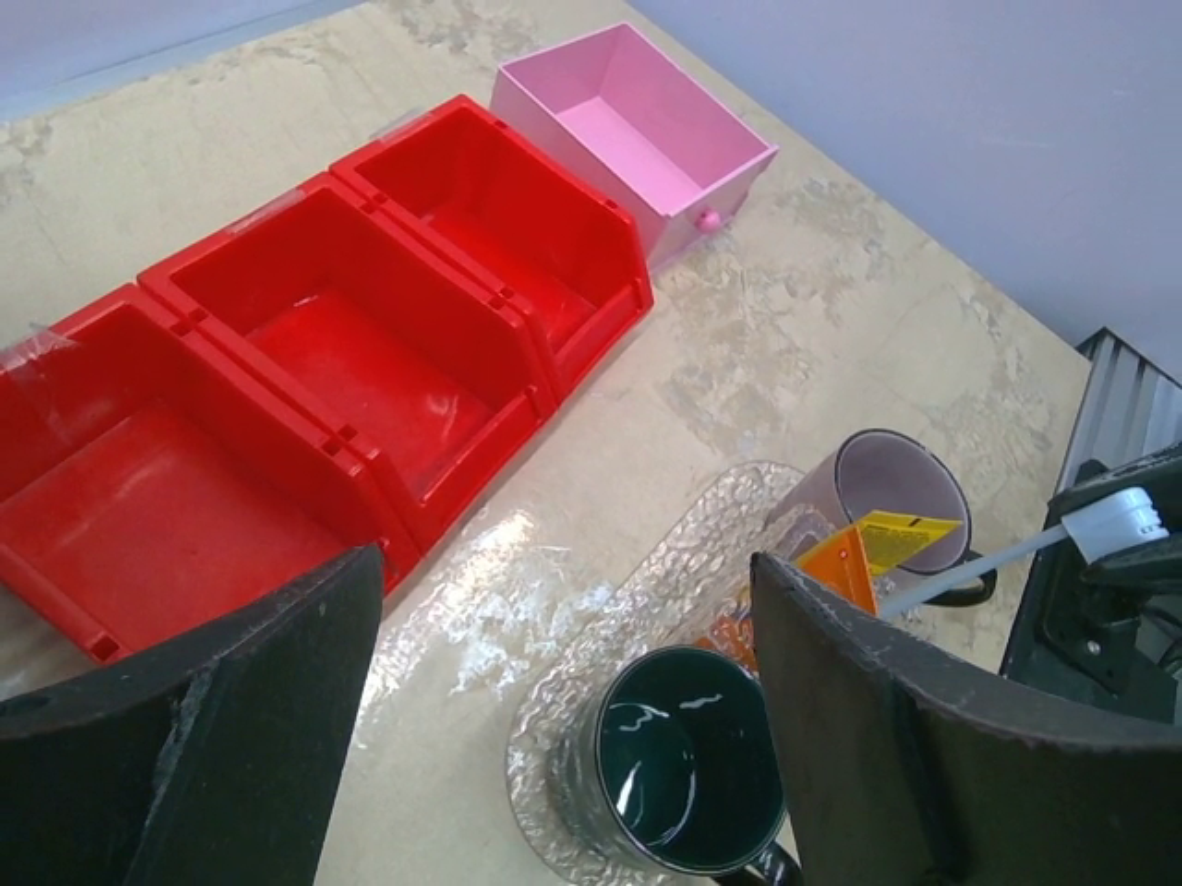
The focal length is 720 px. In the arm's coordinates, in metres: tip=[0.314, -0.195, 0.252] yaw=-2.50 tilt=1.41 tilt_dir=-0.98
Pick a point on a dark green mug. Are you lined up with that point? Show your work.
Dark green mug: pixel (662, 766)
Going straight down, the gripper lands at: (440, 754)
Error right in the picture ≈ 0.110 m
Error up in the picture ≈ -0.003 m
Picture right, in the arm's axes = (cos(yaw), sin(yaw)) = (cos(-2.50), sin(-2.50)) = (-0.801, -0.598)
Picture up, in the arm's axes = (-sin(yaw), cos(yaw)) = (0.598, -0.801)
Move = error right × picture right + error up × picture up = 0.110 × (-0.801, -0.598) + (-0.003) × (0.598, -0.801) = (-0.090, -0.063) m
Target = tip + move = (0.314, -0.195) + (-0.090, -0.063) = (0.224, -0.258) m
Length of the move = √((-0.090)² + (-0.063)²) = 0.110 m
Lined up (within 0.02 m)? 0.110 ≥ 0.02, so no
